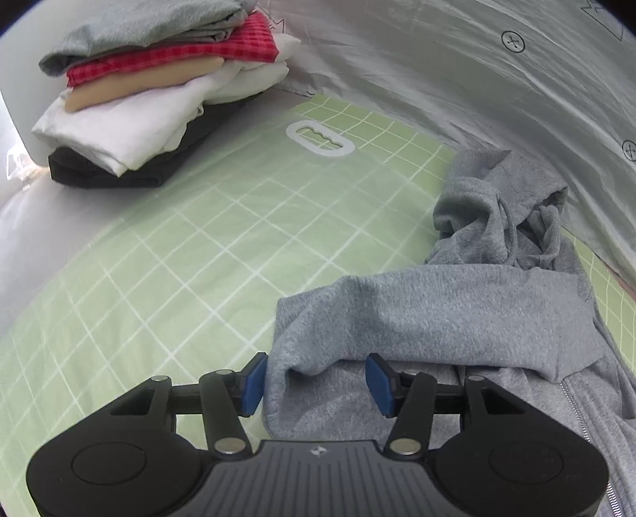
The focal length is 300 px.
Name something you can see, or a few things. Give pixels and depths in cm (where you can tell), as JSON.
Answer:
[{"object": "grey zip hoodie", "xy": [456, 318]}, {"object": "green grid mat", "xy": [198, 247], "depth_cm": 24.6}]

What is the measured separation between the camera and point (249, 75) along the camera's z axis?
0.973ft

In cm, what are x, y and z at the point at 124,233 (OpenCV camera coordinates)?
(-19.7, -5.7, 25.2)

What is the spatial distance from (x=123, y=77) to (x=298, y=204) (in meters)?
0.241

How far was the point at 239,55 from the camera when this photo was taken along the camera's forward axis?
0.220m

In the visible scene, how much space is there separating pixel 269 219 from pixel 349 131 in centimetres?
19.2

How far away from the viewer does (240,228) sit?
25.8cm

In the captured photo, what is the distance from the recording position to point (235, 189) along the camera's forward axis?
0.285 metres

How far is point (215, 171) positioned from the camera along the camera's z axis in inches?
11.83

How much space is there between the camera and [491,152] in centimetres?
30.2

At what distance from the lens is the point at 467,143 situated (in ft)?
1.104

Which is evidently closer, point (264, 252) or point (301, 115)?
point (264, 252)

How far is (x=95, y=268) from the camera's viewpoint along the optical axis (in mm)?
230

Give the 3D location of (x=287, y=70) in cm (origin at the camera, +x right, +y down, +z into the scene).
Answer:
(-4.5, -33.5, 36.1)

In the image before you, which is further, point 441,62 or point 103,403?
point 441,62

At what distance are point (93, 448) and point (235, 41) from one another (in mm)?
330

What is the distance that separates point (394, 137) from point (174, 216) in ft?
0.963

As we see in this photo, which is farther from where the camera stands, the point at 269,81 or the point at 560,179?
the point at 269,81
